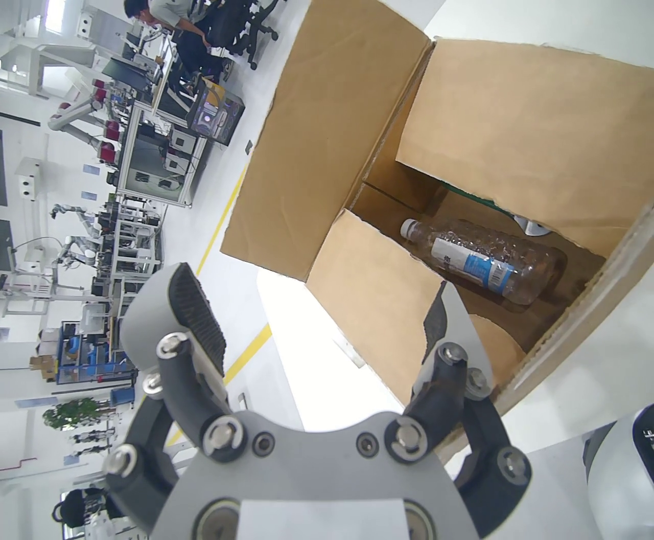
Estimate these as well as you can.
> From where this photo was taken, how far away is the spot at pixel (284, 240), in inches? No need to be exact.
13 inches
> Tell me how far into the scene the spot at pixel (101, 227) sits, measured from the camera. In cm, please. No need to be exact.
439 centimeters
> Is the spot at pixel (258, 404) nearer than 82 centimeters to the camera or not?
no
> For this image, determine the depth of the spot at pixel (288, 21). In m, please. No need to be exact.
1.98 meters
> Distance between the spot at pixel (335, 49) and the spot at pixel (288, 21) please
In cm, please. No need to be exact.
263 centimeters
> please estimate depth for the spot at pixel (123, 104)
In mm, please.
2600 millimeters
